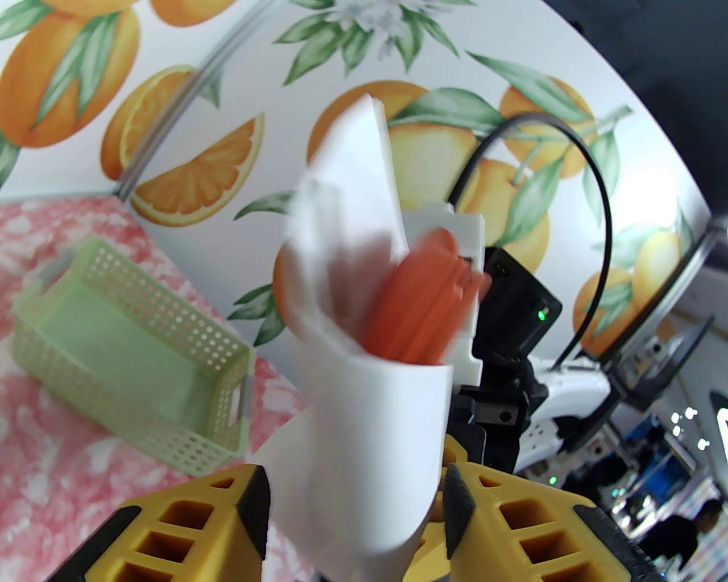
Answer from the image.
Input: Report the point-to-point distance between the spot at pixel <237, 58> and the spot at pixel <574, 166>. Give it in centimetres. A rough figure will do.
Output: 70 centimetres.
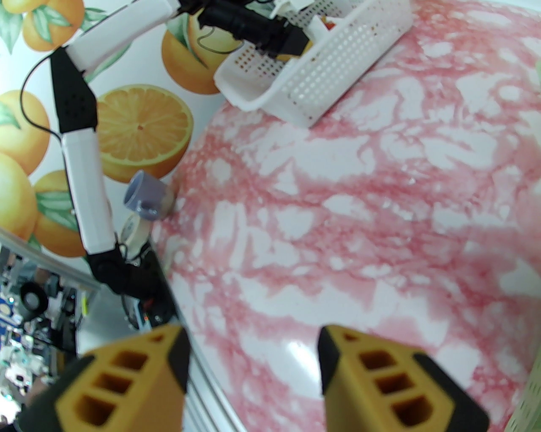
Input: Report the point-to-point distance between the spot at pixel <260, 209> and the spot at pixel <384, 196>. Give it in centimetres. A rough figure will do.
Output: 18 centimetres.
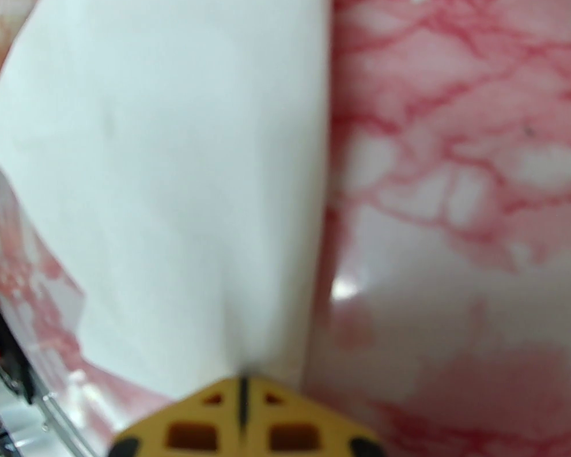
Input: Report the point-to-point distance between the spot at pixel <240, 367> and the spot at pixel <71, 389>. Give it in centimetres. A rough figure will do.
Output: 17 centimetres.
